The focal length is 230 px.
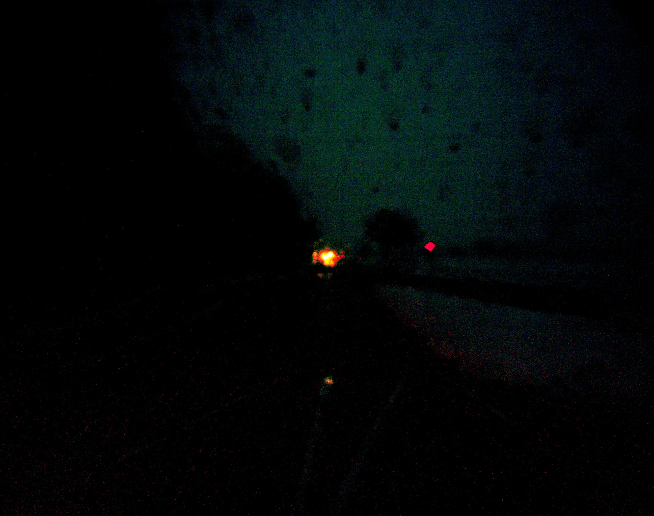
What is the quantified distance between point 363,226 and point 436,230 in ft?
92.1

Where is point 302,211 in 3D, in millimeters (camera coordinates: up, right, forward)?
(10129, -5431, 47553)

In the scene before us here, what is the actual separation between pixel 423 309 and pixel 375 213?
35478mm

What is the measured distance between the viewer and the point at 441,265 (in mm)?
22488

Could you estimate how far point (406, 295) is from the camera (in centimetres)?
868

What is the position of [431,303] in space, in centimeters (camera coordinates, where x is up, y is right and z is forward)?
(-132, 316, 704)

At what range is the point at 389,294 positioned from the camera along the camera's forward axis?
9020 mm

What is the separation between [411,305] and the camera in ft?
22.9

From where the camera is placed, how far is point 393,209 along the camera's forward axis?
34.0 m

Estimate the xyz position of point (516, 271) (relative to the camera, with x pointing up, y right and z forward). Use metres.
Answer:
(-0.73, 12.79, 15.57)

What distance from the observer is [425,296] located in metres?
8.35

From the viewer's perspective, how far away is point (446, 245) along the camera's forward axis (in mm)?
18401

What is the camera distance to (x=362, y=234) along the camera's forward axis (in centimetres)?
4479

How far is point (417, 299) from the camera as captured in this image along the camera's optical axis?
783 centimetres
